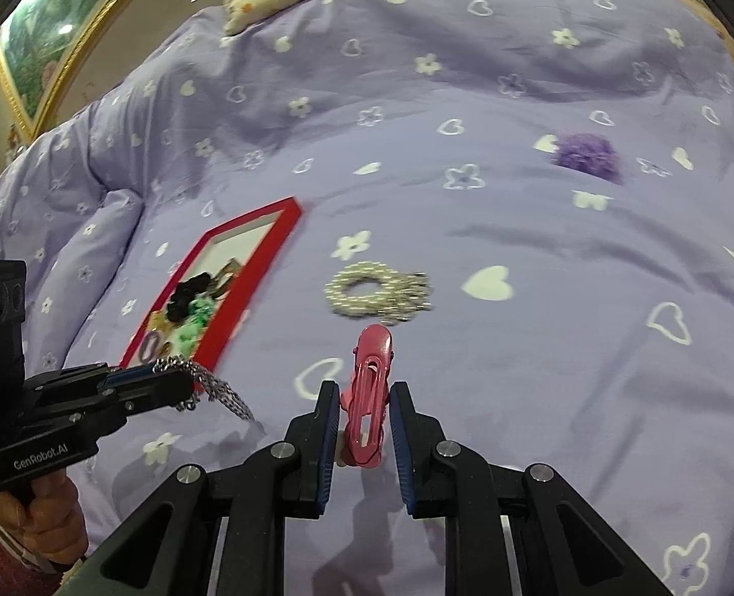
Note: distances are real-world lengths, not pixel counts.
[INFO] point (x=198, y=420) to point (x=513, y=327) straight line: 25 centimetres
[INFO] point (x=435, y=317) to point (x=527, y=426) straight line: 10 centimetres
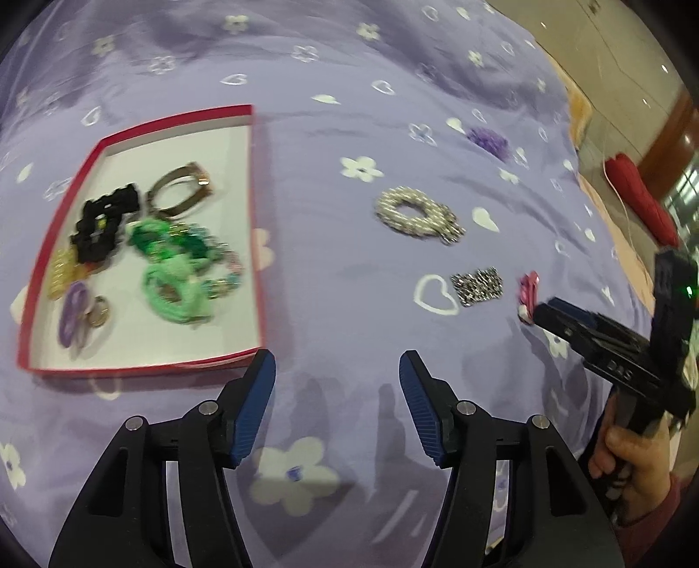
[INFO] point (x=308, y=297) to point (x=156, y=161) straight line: 23 centimetres
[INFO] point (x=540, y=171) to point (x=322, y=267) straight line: 65 centimetres
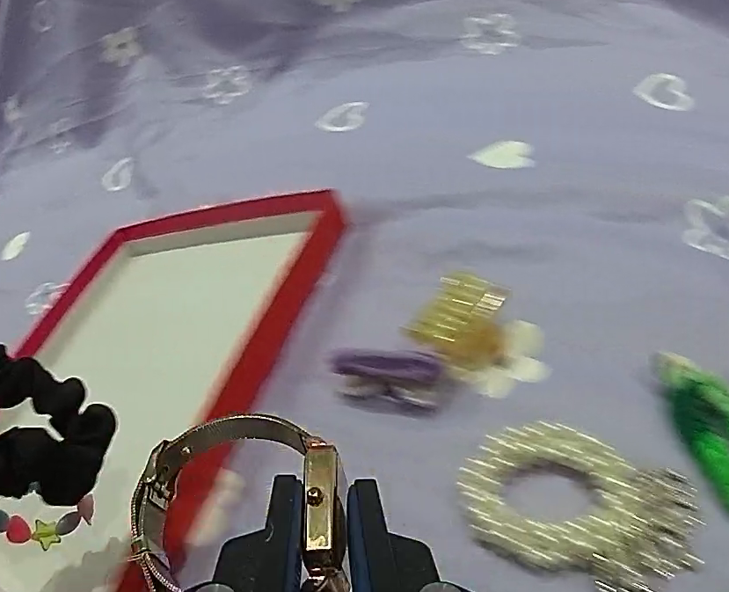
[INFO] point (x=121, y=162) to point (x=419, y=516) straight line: 46 centimetres
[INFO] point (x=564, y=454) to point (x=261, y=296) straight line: 20 centimetres
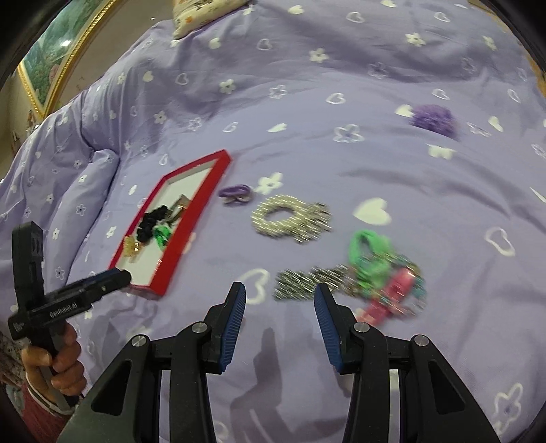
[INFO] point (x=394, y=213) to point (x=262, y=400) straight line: 20 centimetres
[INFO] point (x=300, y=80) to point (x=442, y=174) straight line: 39 centimetres
